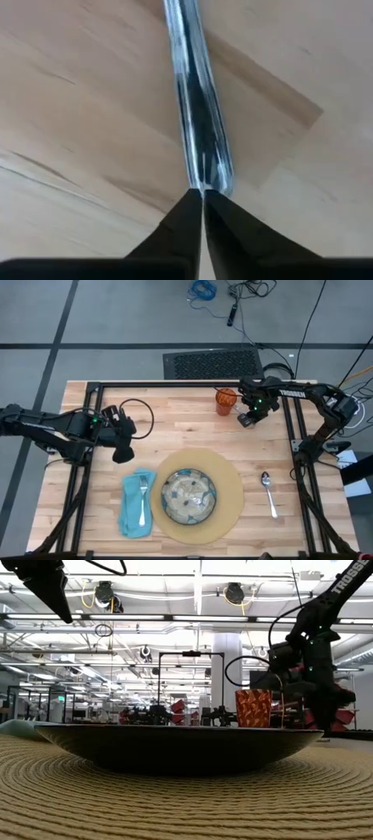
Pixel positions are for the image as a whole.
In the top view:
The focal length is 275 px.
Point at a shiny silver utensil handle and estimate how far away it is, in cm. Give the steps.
Location: (197, 108)
Opposite edges: (177, 99), (216, 94)
Span in pixels = √((216 - 177)² + (99 - 94)²) = 39 px
True span ≈ 1.6 cm
Distance from the camera = focal length × true span / span in pixels = 275 × 1.6 / 39 = 11.3 cm
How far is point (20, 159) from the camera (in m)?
0.127
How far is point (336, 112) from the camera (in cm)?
11.2
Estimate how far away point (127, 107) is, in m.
0.115
